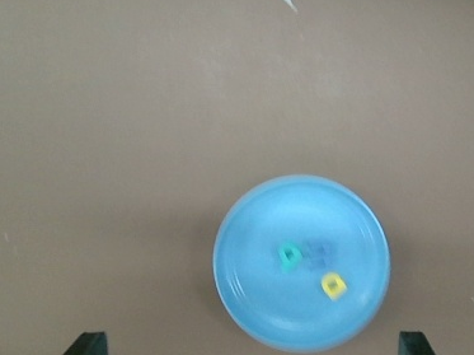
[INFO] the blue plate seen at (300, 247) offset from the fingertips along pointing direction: 399 mm
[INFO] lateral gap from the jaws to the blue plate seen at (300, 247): Right: 26 mm
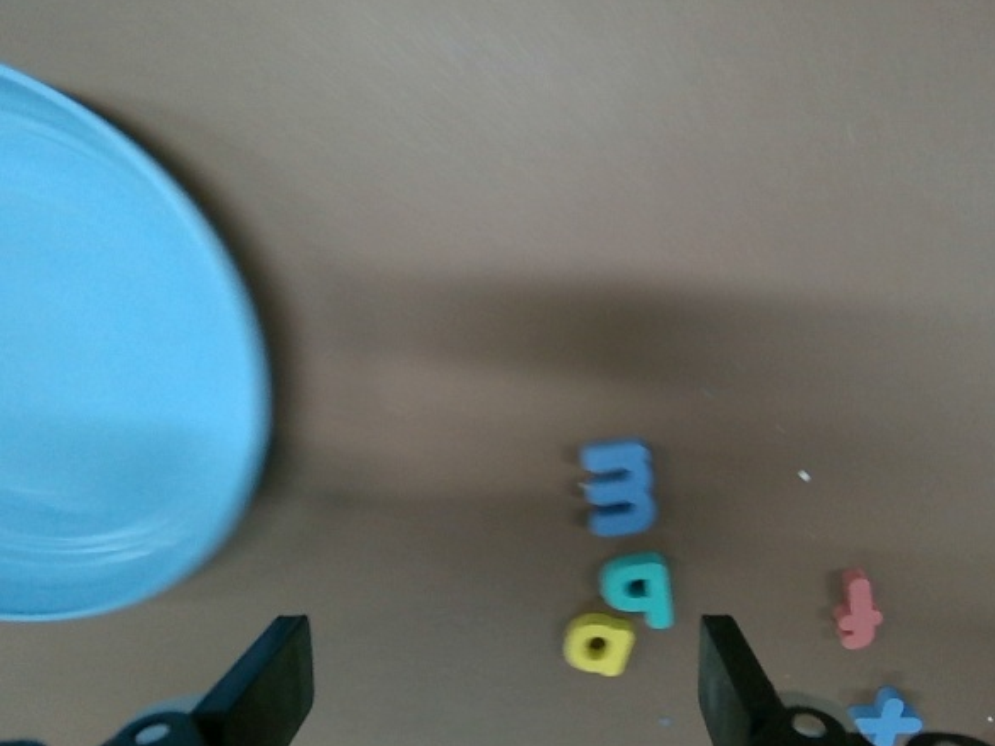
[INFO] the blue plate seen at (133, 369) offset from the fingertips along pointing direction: 77 mm
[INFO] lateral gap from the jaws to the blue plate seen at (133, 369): Left: 140 mm
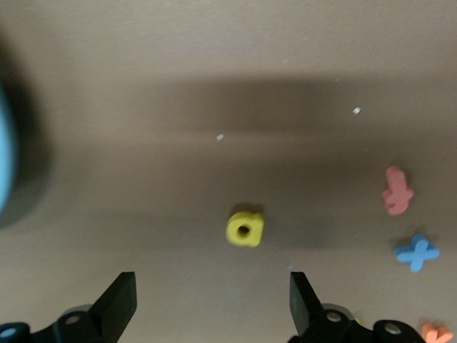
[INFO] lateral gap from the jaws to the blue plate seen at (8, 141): Left: 114 mm
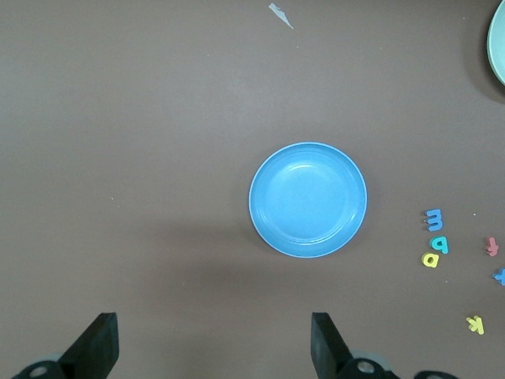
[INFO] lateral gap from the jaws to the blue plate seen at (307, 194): Right: 132 mm
